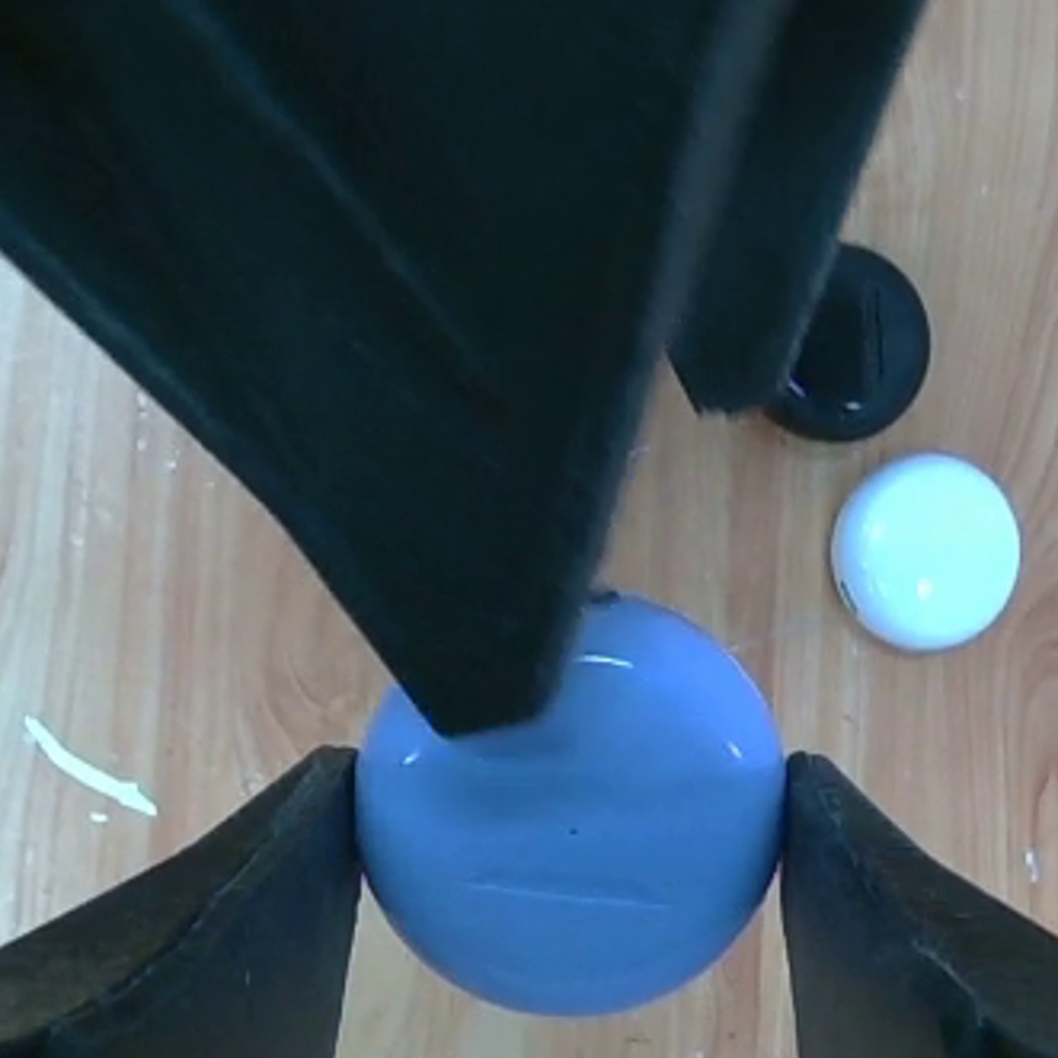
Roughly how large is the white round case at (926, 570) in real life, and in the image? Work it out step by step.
Actual size ≈ 4.8 cm
Edges: (926, 455), (926, 650)
Size in pixels = 650 − 455 = 195 px
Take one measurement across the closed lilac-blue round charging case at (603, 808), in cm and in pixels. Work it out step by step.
Actual size ≈ 4.7 cm
Edges: (383, 907), (774, 732)
Size in pixels = √((774 − 383)² + (907 − 732)²) = 428 px
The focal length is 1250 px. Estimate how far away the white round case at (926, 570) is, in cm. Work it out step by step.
Distance = focal length × actual size ÷ size in pixels = 1250 × 4.8 ÷ 195 = 30.8 cm
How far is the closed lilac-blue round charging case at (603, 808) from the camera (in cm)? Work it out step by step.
Distance = focal length × actual size ÷ size in pixels = 1250 × 4.7 ÷ 428 = 13.7 cm
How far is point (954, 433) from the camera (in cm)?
33.1
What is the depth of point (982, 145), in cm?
33.2
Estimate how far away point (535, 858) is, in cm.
13.2
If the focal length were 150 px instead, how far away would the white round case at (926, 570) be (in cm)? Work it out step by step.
Distance = focal length × actual size ÷ size in pixels = 150 × 4.8 ÷ 195 = 3.7 cm
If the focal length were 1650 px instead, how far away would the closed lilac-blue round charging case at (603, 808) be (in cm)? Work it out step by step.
Distance = focal length × actual size ÷ size in pixels = 1650 × 4.7 ÷ 428 = 18.1 cm
